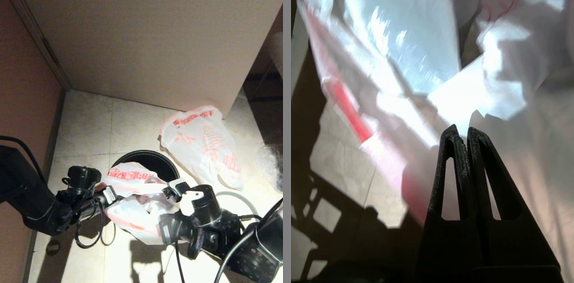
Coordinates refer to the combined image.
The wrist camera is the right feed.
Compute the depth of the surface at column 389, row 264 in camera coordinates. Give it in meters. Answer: It's 0.568 meters away.
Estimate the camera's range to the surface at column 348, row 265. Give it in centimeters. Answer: I'd estimate 57.6 centimeters.
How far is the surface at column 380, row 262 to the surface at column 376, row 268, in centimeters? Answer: 2.1 centimeters
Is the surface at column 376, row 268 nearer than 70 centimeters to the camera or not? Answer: yep
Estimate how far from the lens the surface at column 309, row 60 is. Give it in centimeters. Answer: The camera is 59.3 centimeters from the surface at column 309, row 60.
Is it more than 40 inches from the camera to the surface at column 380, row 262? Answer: nope
